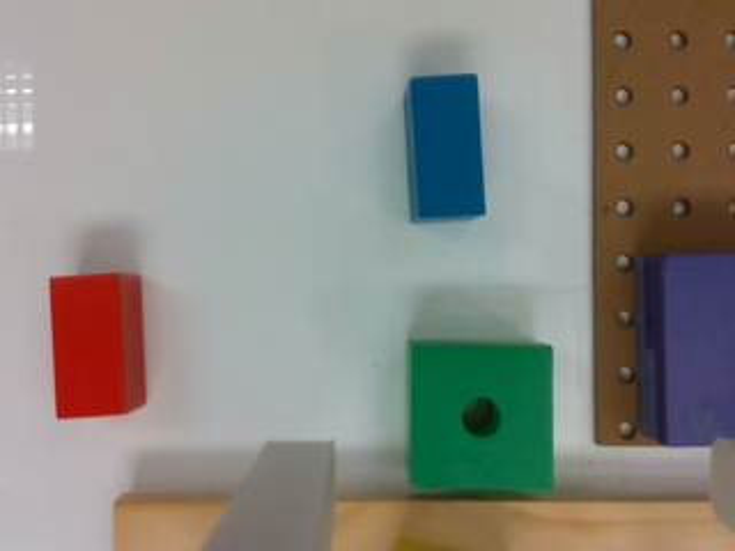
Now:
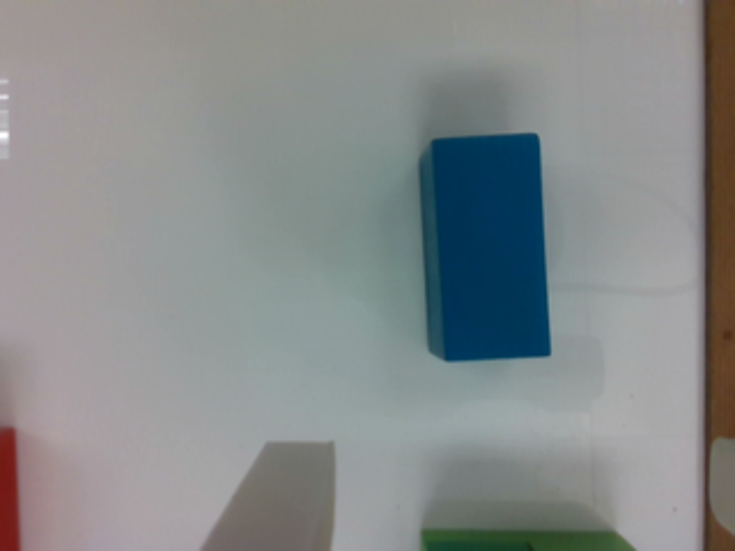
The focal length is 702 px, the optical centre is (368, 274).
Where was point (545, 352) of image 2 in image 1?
[482, 211]
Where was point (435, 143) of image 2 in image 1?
[412, 80]
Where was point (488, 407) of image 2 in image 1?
[450, 260]
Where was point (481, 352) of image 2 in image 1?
[442, 212]
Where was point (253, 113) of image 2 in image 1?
[294, 67]
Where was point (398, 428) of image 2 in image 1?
[391, 274]
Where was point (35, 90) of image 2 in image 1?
[151, 53]
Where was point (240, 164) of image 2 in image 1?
[285, 101]
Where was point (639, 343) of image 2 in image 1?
[549, 216]
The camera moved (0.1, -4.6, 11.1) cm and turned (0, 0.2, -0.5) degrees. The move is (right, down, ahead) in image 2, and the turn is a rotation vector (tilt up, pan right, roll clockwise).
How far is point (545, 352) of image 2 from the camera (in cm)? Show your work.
Same point in image 1: (482, 211)
Lens distortion: small
With the camera's turn undone = (482, 211) rotated by (0, -0.2, 0.5) degrees = (480, 212)
Shift in y = 212 - 352 = -140 px
Pixels from centre = 212 - 274 = -62 px
Depth = (focal length * move down - pixels from centre * move ahead) / shift = (702 * (-4.6) - (-62) * 11.1) / (-140) = (-3229.2 - (-688.2)) / (-140) = -2541 / (-140) = 18.1 cm
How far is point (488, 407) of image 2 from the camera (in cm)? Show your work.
Same point in image 1: (450, 260)
Lens distortion: small
With the camera's turn undone = (450, 260) rotated by (0, -0.2, 0.5) degrees = (448, 261)
Shift in y = 261 - 407 = -146 px
Pixels from centre = 261 - 274 = -13 px
Depth = (focal length * move down - pixels from centre * move ahead) / shift = (702 * (-4.6) - (-13) * 11.1) / (-146) = (-3229.2 - (-144.3)) / (-146) = -3084.9 / (-146) = 21.1 cm
